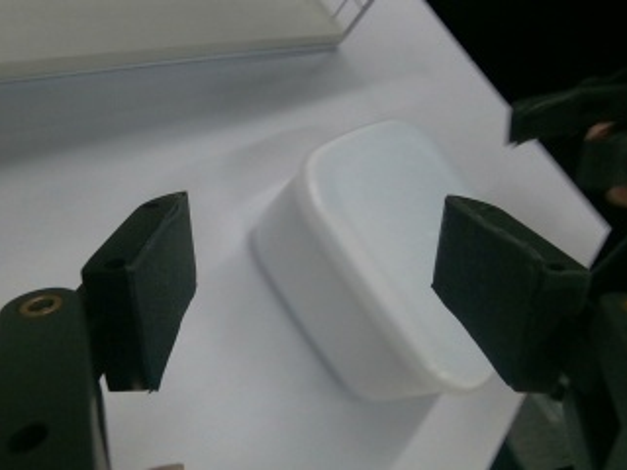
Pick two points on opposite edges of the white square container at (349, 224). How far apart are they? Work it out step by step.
Physical size ≈ 12.1 cm
Edge pixels: (350, 134), (385, 398)
Size in pixels = sqrt((385 - 350)^2 + (398 - 134)^2) = 266 px
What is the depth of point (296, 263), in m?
0.192
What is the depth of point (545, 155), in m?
0.486
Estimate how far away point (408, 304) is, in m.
0.168
